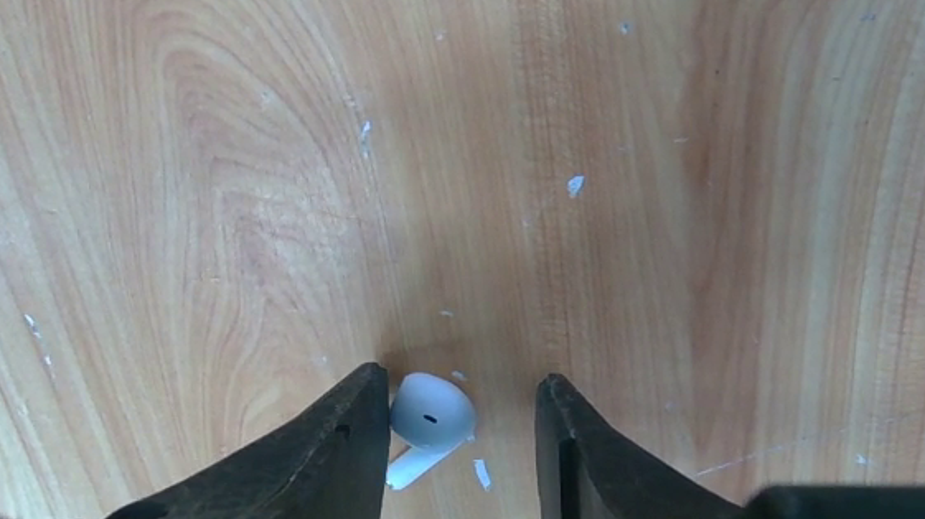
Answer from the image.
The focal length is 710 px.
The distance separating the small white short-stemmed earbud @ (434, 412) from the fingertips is 10mm.
